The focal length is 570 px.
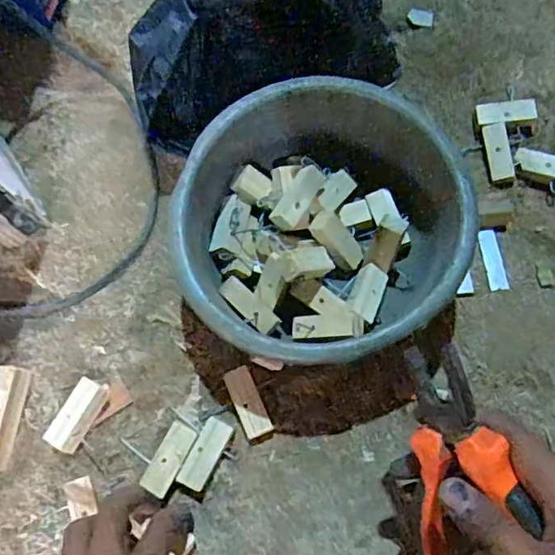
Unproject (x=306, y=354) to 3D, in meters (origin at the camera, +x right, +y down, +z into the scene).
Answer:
(0.019, 0.050, 0.372)

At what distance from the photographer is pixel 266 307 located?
0.443 metres

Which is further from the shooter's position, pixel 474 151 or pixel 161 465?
pixel 474 151

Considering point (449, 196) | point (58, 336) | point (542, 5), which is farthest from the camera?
point (542, 5)

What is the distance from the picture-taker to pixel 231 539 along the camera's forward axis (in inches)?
16.29

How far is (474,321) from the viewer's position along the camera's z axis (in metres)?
0.454

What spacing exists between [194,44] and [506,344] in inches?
13.38

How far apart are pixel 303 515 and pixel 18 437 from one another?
8.79 inches

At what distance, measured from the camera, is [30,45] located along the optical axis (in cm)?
51.6

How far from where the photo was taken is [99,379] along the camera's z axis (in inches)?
17.80

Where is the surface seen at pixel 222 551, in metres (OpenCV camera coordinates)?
(-0.039, 0.196, 0.412)

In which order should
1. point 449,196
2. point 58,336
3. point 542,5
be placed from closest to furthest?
point 449,196 → point 58,336 → point 542,5

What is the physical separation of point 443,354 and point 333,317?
0.320 feet

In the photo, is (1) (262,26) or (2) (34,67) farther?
(2) (34,67)

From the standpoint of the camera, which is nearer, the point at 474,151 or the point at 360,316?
the point at 360,316

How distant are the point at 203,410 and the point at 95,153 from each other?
25.0 centimetres

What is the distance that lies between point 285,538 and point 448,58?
0.431m

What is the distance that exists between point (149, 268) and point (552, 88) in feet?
1.308

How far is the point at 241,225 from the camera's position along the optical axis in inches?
18.09

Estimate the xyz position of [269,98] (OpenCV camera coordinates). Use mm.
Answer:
(-6, -135, 422)

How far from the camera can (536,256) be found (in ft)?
1.541

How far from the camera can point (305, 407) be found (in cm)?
44.4

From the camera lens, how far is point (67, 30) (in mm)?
544
